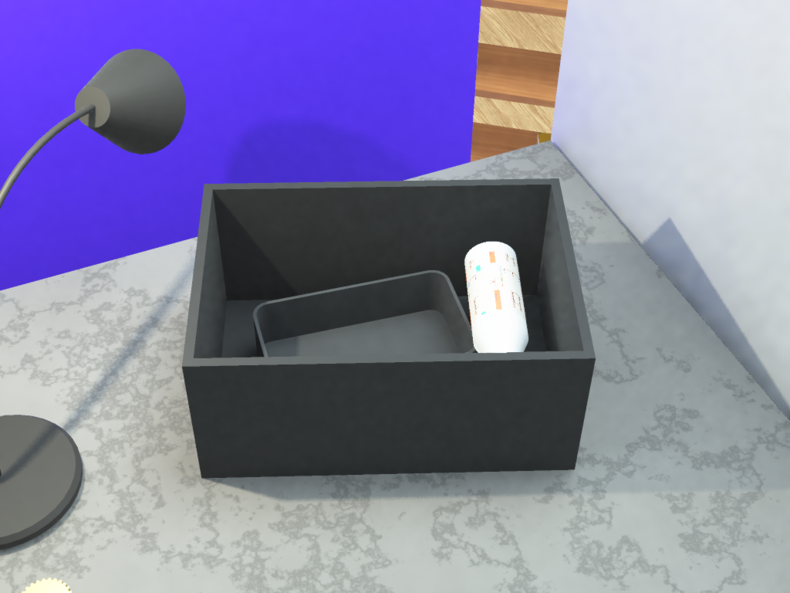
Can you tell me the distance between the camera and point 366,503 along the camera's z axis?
1.20m

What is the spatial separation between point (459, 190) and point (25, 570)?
58.0 cm

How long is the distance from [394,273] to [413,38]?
0.49m

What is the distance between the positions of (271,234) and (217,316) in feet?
0.36

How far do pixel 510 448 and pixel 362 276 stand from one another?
0.29 metres

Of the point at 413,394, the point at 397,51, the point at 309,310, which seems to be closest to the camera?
the point at 413,394

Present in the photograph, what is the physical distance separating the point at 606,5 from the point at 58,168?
2.465ft

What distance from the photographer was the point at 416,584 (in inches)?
44.47

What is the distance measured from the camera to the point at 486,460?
3.969ft

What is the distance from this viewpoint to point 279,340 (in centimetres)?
134.1

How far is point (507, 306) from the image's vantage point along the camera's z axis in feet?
4.05

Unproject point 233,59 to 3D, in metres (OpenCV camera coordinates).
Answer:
(-0.218, -0.318, 1.613)

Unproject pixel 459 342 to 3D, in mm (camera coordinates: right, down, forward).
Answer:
(71, 51, 1324)

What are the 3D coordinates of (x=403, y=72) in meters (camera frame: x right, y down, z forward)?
(0.013, -0.327, 1.748)

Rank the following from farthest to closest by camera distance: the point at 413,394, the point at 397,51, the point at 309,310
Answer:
the point at 397,51
the point at 309,310
the point at 413,394

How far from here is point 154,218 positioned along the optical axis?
5.704ft

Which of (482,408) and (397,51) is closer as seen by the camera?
(482,408)

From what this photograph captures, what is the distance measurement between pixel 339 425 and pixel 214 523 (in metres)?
0.16

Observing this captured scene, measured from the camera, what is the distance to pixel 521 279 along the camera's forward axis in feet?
4.53

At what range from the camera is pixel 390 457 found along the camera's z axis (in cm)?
120.1

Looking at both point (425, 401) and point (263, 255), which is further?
point (263, 255)

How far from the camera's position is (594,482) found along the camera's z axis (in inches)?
47.81
